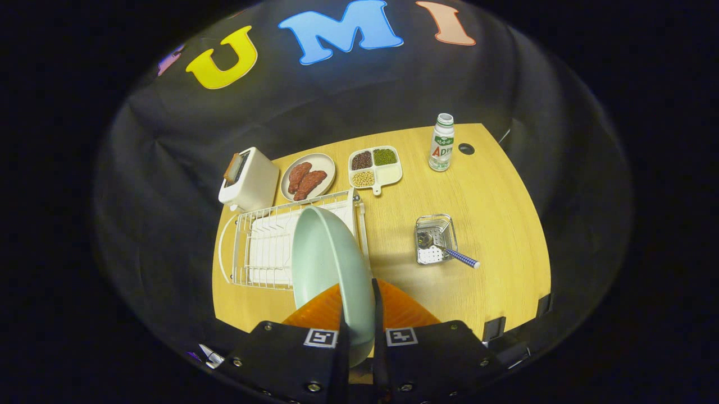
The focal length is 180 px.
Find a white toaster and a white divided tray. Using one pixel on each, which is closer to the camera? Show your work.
White toaster: pixel (250, 179), depth ≈ 47.8 cm
White divided tray: pixel (376, 167), depth ≈ 53.1 cm
Comparison: 47.8 < 53.1
Closer: white toaster
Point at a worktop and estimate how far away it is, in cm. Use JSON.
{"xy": [494, 224], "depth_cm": 38.6}
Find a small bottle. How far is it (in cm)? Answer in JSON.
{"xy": [441, 142], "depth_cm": 38.1}
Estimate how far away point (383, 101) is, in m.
0.573
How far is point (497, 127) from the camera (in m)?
0.652
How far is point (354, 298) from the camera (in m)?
0.091
